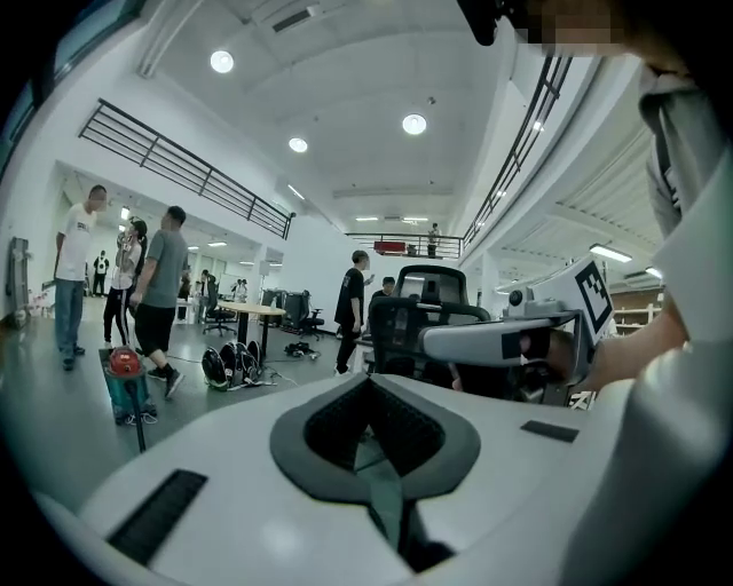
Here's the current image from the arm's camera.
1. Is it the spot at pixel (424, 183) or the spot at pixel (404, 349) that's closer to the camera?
The spot at pixel (404, 349)
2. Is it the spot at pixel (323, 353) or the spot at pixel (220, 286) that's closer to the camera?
The spot at pixel (323, 353)
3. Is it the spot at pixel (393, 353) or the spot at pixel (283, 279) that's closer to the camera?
The spot at pixel (393, 353)
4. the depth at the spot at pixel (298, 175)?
About 5.70m
